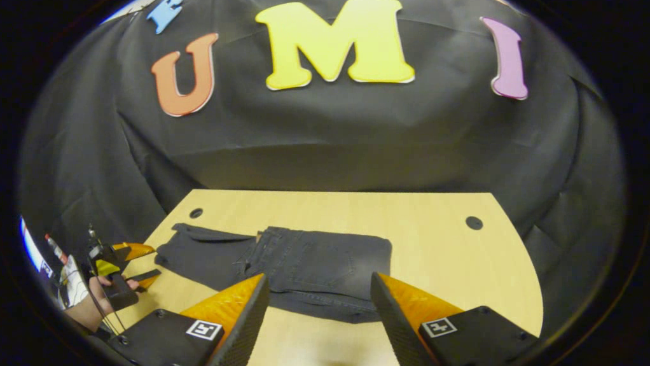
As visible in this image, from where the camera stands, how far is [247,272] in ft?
1.16

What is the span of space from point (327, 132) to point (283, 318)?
1.580ft

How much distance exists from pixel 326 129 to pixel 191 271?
531 millimetres

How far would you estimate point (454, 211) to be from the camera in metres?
0.50

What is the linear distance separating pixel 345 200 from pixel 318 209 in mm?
86

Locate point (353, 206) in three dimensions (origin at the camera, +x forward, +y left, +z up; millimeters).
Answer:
(561, -81, -74)

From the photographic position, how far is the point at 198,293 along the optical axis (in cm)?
33.2

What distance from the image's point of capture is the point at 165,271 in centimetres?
37.7

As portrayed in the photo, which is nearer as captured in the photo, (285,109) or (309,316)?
(309,316)

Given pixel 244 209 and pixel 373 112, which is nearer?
pixel 373 112

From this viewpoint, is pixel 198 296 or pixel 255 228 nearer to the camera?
pixel 198 296

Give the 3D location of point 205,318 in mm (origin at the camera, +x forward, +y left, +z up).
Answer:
(69, 62, -79)

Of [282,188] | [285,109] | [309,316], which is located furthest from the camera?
[282,188]

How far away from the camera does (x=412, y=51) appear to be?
351 millimetres

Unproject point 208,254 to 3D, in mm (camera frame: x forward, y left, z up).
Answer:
(421, 292, -201)

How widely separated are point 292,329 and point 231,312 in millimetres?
286

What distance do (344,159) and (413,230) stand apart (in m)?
0.28

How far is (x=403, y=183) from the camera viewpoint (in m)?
0.58

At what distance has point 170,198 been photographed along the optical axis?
0.63 metres

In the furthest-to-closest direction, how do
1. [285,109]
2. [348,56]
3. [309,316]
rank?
[285,109] > [348,56] > [309,316]

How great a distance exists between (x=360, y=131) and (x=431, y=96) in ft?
0.69

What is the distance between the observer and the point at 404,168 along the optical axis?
1.787 ft

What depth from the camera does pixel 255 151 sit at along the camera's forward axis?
1.841 feet
